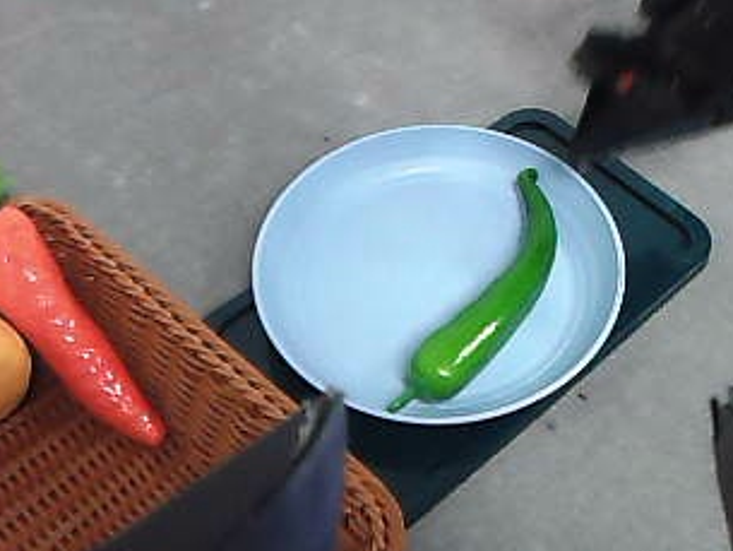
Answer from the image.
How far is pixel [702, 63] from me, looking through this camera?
51.2 centimeters
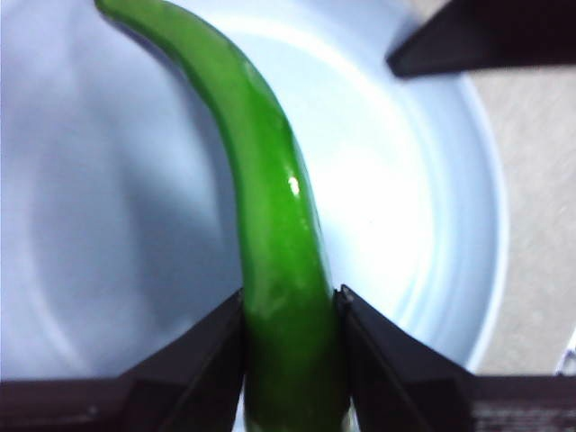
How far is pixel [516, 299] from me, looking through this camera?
28.0 centimeters
